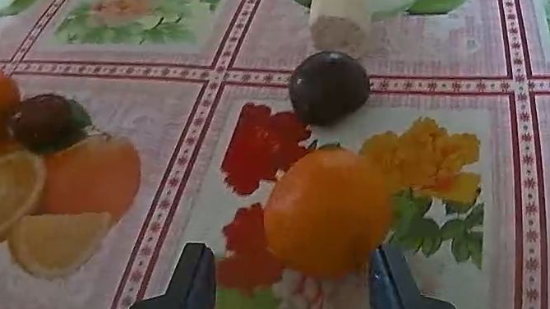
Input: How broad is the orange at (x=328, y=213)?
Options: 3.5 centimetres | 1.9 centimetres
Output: 3.5 centimetres
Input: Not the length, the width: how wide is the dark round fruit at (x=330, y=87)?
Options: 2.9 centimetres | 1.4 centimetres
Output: 2.9 centimetres
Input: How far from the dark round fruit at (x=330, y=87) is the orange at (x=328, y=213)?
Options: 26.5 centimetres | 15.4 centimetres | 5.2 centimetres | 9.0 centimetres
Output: 5.2 centimetres
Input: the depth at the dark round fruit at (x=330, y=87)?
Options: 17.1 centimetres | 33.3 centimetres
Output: 17.1 centimetres
